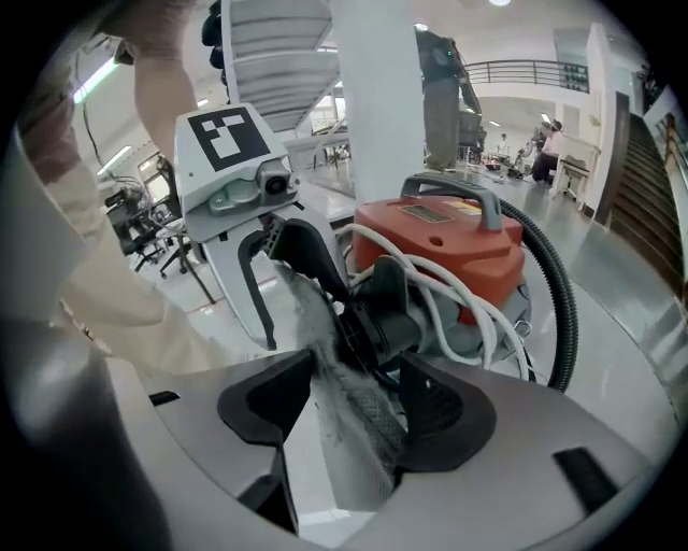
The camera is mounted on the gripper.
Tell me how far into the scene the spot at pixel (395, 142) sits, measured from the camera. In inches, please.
Roughly 20.2 in from the viewpoint.

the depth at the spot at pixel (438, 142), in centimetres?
119.0 cm from the camera.

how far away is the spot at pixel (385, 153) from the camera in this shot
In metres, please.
0.532 m or so.

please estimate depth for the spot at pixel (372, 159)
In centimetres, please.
Depth: 55.7 cm.

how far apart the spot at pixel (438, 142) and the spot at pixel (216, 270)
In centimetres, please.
I get 191.1 cm.

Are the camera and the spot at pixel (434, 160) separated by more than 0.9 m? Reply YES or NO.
YES

